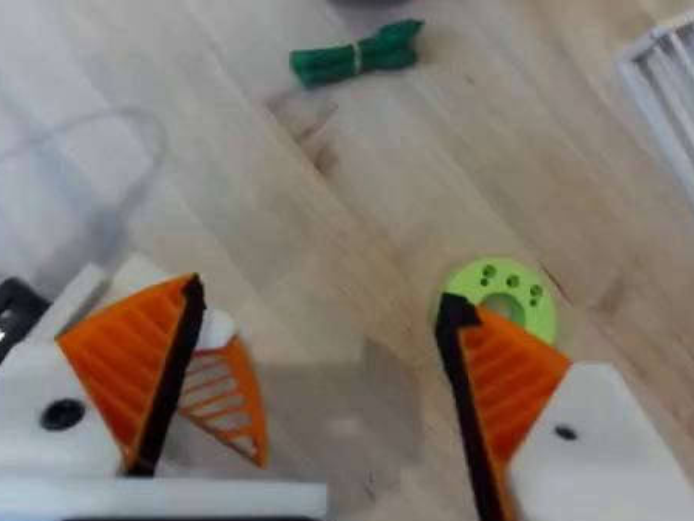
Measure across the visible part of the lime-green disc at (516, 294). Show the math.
Actual size ≈ 7.7 cm
Endpoints: (461, 267), (555, 314)
Size in pixels = √((555 − 461)² + (314 − 267)²) = 105 px
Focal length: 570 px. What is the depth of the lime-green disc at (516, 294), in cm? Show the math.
Depth = focal length × actual size ÷ size in pixels = 570 × 7.7 ÷ 105 = 41.8 cm
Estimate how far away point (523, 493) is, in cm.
11.4
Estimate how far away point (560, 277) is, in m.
0.437
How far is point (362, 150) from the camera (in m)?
0.433
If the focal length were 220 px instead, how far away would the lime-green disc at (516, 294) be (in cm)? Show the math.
Depth = focal length × actual size ÷ size in pixels = 220 × 7.7 ÷ 105 = 16.1 cm
